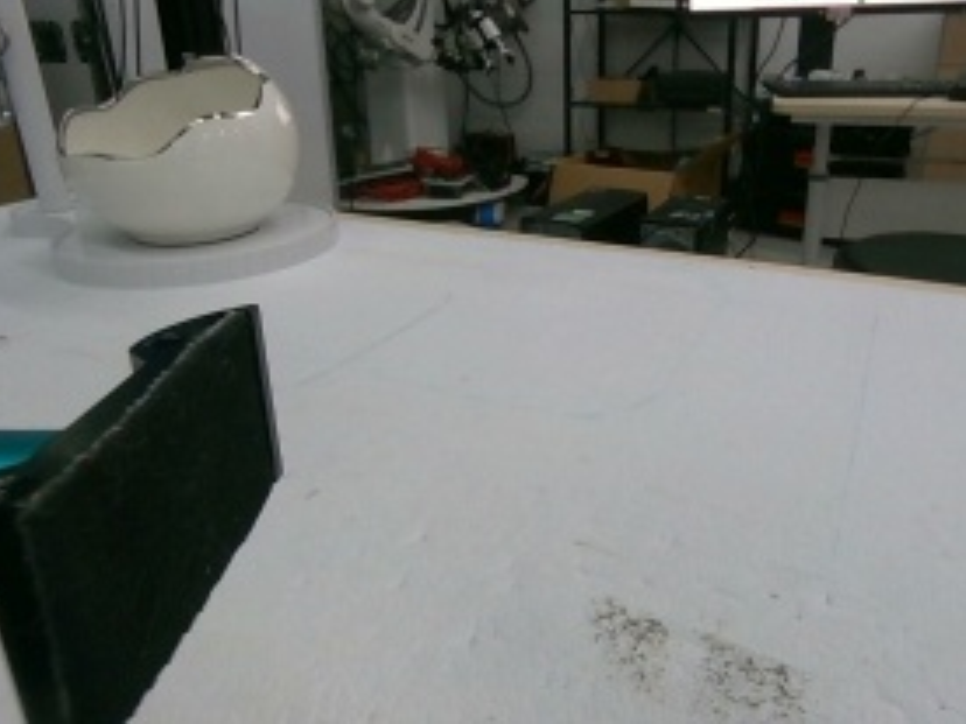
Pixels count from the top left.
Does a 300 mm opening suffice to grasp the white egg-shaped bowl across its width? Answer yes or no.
Yes
